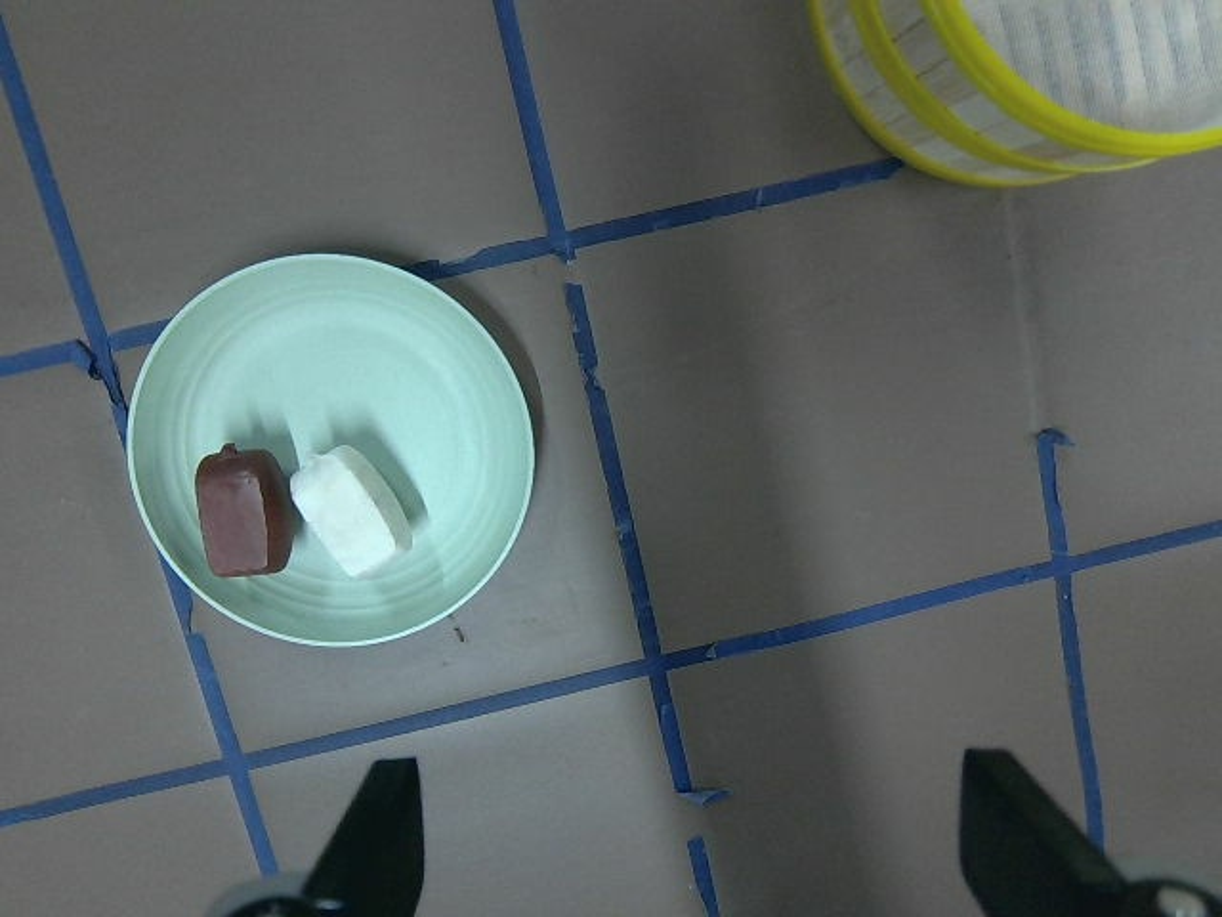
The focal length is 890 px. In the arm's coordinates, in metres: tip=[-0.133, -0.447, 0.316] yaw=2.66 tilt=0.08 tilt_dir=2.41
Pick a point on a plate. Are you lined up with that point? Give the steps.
Plate: at (327, 344)
Spot straight below the gripper: (596, 489)
Offset right in the image ≈ -0.136 m
Offset up in the image ≈ 0.080 m
Image right, in the arm's axes = (cos(yaw), sin(yaw)) = (cos(2.66), sin(2.66)) = (-0.886, 0.463)
Image up, in the arm's axes = (-sin(yaw), cos(yaw)) = (-0.463, -0.886)
Move = offset right × image right + offset up × image up = -0.136 × (-0.886, 0.463) + 0.080 × (-0.463, -0.886) = (0.083, -0.134) m
New position = tip + move = (-0.133, -0.447) + (0.083, -0.134) = (-0.050, -0.581) m
Length of the move = √(0.083² + (-0.134)²) = 0.158 m
Lined up (within 0.02 m)? 0.158 ≥ 0.02, so no
